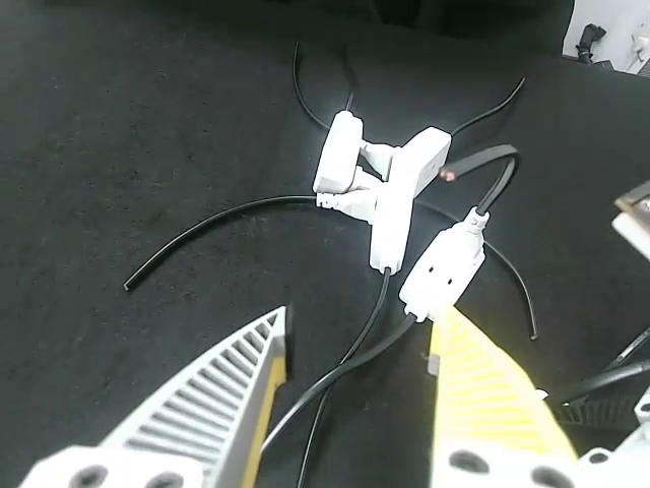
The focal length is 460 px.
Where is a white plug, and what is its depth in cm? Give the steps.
Location: (443, 271)
Endpoints: (415, 314), (481, 215)
Apparent span = sqrt((481 - 415)**2 + (314 - 215)**2) = 119 px
Physical span ~ 6.2 cm
Depth = focal length * physical span / apparent span = 460 * 6.2 / 119 = 24.0 cm
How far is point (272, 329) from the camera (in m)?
0.12
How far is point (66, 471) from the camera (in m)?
0.07
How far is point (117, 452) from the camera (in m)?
0.08
